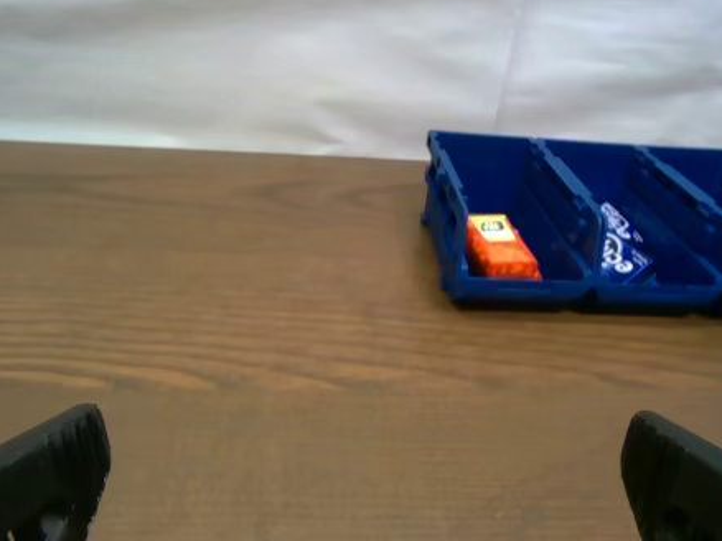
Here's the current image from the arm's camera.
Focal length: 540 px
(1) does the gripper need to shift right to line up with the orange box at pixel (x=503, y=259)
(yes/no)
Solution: yes
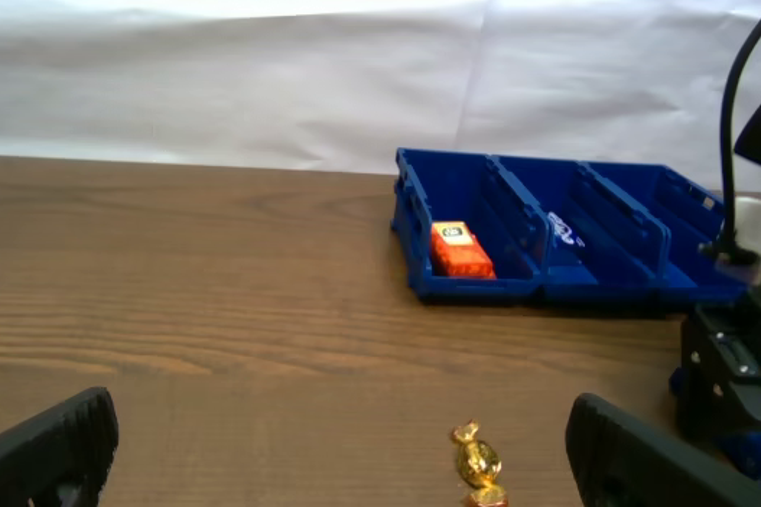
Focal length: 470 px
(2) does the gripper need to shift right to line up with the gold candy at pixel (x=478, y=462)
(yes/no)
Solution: yes
